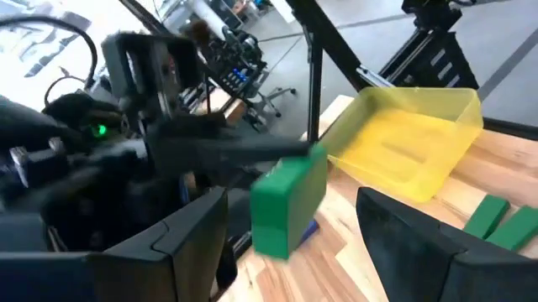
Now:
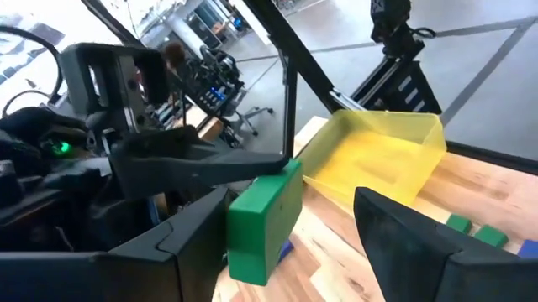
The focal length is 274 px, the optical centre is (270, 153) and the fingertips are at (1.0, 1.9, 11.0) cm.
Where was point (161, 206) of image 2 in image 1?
[191, 186]
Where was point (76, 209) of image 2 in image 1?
[117, 185]
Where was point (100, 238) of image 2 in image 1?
[137, 213]
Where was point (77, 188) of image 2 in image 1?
[117, 167]
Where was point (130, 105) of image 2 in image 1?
[164, 91]
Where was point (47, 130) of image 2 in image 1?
[86, 114]
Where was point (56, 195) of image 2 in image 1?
[99, 172]
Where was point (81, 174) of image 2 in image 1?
[119, 156]
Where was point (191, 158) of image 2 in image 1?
[218, 142]
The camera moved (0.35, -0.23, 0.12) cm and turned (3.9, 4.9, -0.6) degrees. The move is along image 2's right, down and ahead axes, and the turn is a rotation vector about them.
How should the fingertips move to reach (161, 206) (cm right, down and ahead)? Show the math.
Same point in image 1: (191, 186)
Lens distortion: small
With the camera's turn undone = (191, 186) rotated by (-3.9, -4.9, 0.6) degrees = (163, 205)
Disparity in x = 163 − 161 = 2 px, too small to triangulate
Depth ≈ 16.3 cm
Right of the camera = (x − centre x) × depth ÷ focal length = (161 − 270) × 16.3 ÷ 274 = -6.5 cm
Down from the camera = (y − centre y) × depth ÷ focal length = (206 − 153) × 16.3 ÷ 274 = 3.2 cm
Offset = (right, down, depth) − fingertips = (-6.5, 3.2, 16.3) − (1.0, 1.9, 11.0) = (-7.5, 1.3, 5.3) cm
Would the fingertips close on that exact spot? no
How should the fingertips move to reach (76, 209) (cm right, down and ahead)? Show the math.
Same point in image 1: (117, 185)
Lens distortion: small
With the camera's turn undone = (117, 185) rotated by (-3.9, -4.9, 0.6) degrees = (82, 205)
Disparity in x = 82 − 76 = 6 px, too small to triangulate
Depth ≈ 15.0 cm
Right of the camera ≈ -10.8 cm
Down from the camera ≈ 3.1 cm
Offset = (right, down, depth) − fingertips = (-10.8, 3.1, 15.0) − (1.0, 1.9, 11.0) = (-11.8, 1.2, 4.0) cm
Would the fingertips close on that exact spot? no
